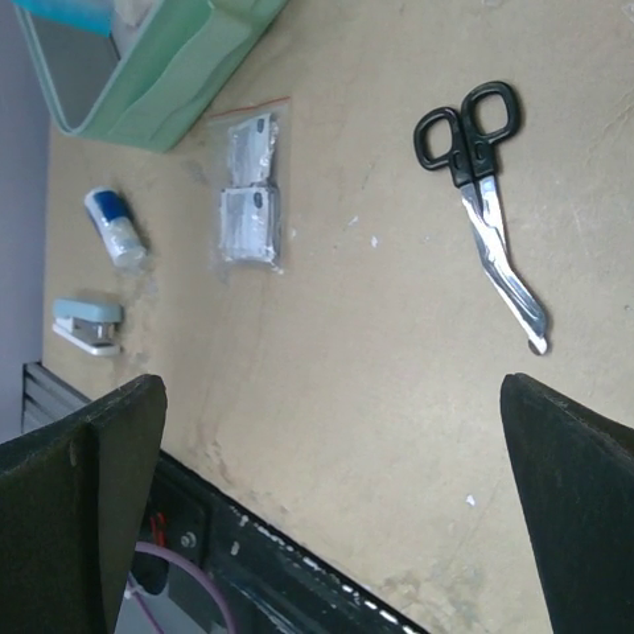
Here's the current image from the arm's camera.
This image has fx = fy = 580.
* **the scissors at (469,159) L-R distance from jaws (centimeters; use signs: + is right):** 7.3
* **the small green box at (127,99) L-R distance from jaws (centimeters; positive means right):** -15.1
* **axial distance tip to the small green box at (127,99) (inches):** 12.0
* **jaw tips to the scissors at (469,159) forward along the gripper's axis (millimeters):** 183
